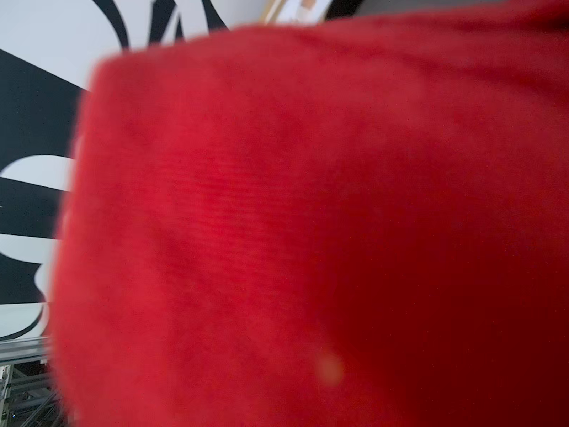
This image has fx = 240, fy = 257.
Pixel [67, 154] sits deeper in the scene than pixel [39, 57], by 2.8 in.
The distance separating pixel [67, 154] and pixel [39, 57] is roughly 5.1 in.
In camera coordinates, pixel [3, 75] has a depth of 10.6 in.
